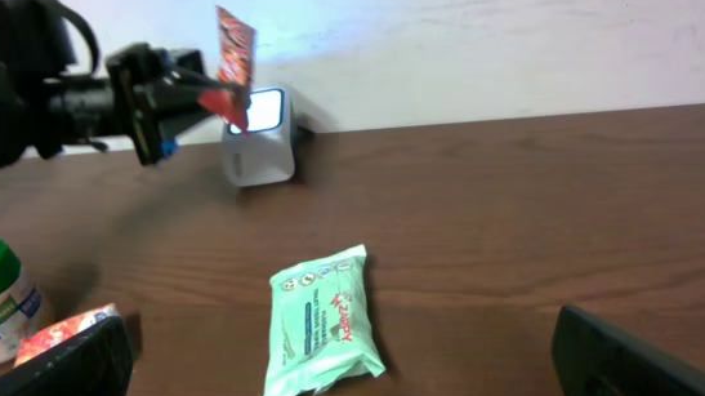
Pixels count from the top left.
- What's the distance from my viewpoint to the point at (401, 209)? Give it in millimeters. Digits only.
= 435
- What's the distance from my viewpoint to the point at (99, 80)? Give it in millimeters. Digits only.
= 360
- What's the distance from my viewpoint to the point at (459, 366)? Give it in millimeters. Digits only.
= 273
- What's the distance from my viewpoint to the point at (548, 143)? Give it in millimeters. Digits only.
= 506
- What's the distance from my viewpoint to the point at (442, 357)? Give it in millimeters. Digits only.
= 280
